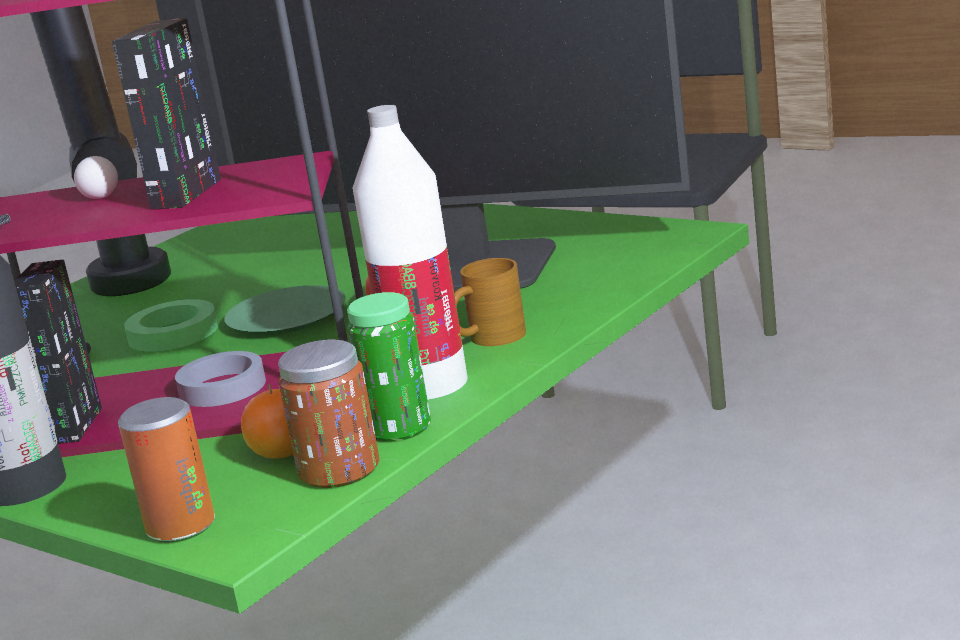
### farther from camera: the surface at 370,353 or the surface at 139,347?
The surface at 139,347.

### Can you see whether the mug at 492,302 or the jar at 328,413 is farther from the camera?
The mug.

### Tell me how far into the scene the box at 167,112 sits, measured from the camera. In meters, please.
1.54m.

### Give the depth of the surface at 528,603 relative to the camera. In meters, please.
2.48m.

